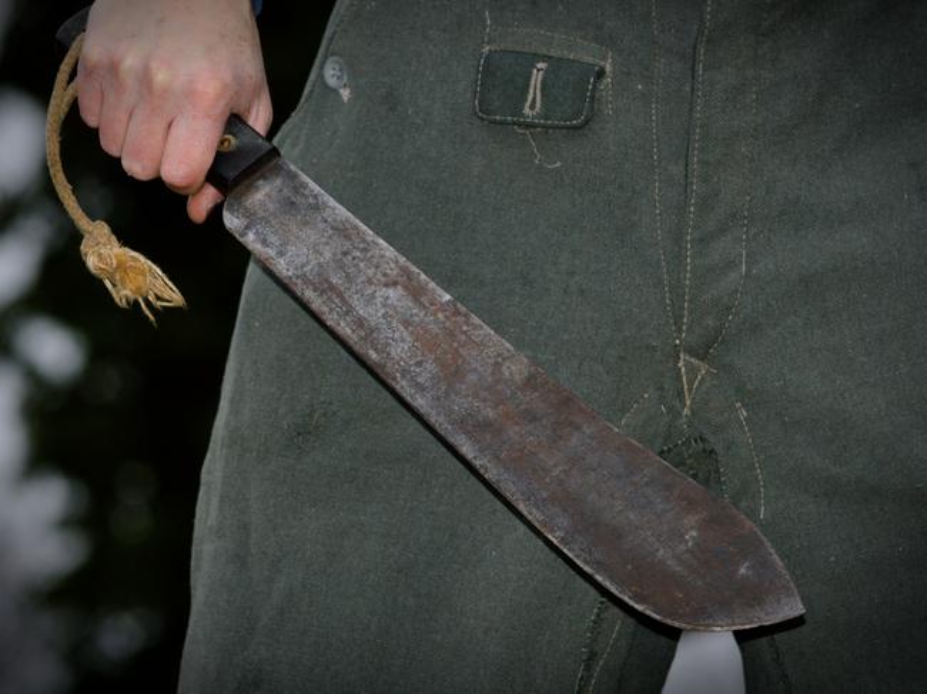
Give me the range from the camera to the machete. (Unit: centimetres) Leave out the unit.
76.1
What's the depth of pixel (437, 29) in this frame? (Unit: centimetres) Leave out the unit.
85.1
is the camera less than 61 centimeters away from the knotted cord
No
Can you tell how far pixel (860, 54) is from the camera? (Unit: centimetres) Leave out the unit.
81.8
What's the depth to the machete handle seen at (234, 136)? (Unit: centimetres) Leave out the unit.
80.8
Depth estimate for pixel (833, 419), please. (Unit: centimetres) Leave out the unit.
78.9
